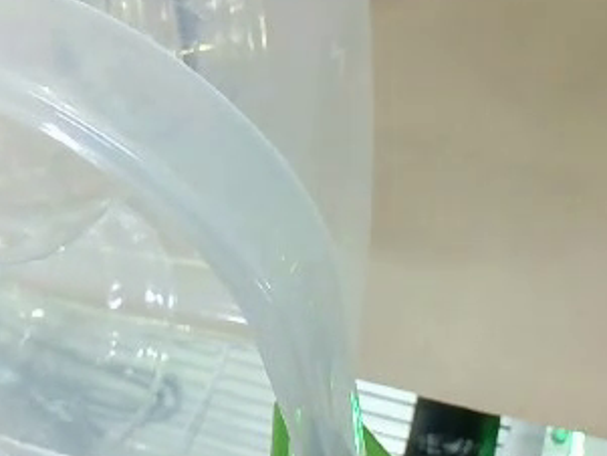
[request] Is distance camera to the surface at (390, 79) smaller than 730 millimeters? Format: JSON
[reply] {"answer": true}
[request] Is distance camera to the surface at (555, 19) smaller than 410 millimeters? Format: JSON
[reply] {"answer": true}
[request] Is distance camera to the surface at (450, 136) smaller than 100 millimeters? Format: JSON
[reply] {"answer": false}
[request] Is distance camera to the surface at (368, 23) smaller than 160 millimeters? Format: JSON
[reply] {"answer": false}
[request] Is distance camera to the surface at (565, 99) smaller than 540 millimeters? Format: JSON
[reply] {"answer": true}
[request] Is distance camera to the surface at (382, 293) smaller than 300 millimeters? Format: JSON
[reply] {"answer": false}
